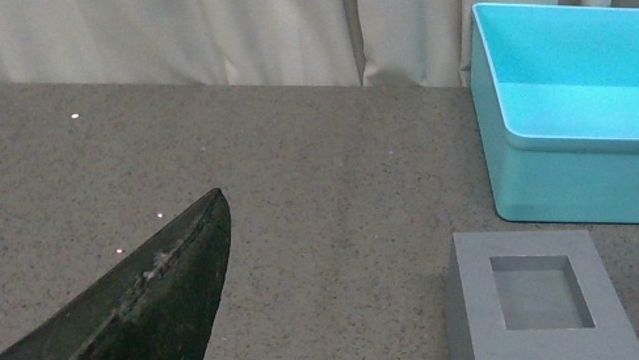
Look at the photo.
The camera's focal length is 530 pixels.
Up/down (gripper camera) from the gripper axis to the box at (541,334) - down
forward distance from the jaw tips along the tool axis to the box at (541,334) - 10.2 cm
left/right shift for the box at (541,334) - 6.9 cm right
